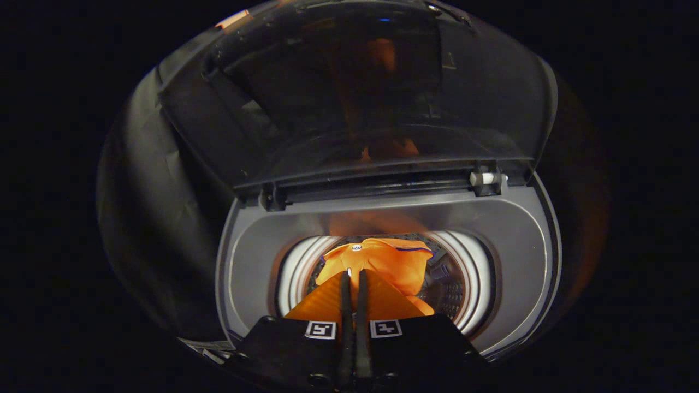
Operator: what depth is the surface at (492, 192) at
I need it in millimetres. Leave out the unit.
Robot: 136
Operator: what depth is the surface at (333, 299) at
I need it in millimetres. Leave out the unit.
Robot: 95
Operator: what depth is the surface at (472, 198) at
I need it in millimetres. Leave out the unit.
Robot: 145
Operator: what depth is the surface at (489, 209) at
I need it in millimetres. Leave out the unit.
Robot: 146
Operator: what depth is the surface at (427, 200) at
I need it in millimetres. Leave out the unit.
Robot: 159
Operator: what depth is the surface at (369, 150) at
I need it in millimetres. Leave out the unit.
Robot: 156
